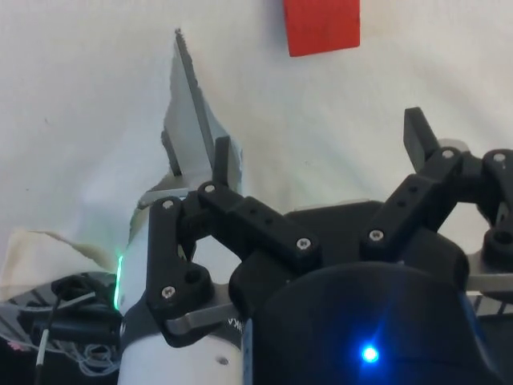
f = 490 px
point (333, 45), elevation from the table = 5 cm
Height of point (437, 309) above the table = 30 cm
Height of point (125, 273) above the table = 7 cm
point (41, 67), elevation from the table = 0 cm
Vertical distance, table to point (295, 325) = 30 cm
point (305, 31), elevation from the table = 5 cm
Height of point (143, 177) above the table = 2 cm
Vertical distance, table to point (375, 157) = 0 cm
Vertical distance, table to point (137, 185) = 2 cm
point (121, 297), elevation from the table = 9 cm
